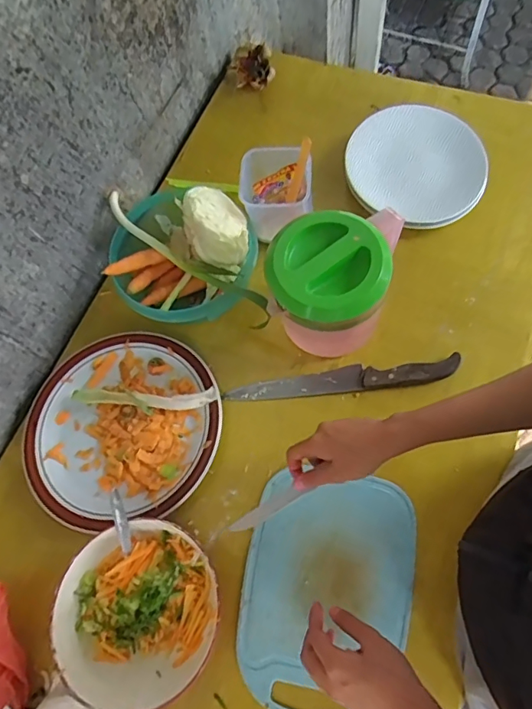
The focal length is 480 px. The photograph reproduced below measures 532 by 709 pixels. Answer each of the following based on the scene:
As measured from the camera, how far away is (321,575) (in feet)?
1.811

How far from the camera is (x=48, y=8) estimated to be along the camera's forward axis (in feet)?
1.667

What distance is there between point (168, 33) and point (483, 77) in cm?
171.8

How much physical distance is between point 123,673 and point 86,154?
601 millimetres

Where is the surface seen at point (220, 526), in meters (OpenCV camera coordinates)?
(-0.051, 0.201, 0.587)

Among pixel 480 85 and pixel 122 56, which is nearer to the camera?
pixel 122 56

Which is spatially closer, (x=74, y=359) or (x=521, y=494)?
(x=521, y=494)

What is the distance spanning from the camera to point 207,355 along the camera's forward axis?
0.685 metres

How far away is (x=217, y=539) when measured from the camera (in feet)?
1.914

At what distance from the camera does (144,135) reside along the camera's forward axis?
730 millimetres

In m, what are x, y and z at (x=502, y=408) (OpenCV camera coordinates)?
(0.218, 0.049, 0.430)

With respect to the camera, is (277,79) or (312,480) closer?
(312,480)

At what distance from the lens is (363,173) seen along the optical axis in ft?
2.230

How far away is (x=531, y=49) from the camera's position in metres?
1.934

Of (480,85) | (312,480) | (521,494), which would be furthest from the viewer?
(480,85)

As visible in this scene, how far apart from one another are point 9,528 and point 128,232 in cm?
39.8

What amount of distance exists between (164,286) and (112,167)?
18.5cm

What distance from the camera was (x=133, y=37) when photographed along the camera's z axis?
2.087 ft

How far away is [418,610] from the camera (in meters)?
0.530

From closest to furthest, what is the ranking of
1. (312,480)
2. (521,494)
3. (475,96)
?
(521,494) → (312,480) → (475,96)

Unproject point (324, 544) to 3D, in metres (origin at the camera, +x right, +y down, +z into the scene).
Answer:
(0.069, 0.216, 0.562)

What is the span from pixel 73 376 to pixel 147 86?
42.4cm

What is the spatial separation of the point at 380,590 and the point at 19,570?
415 mm
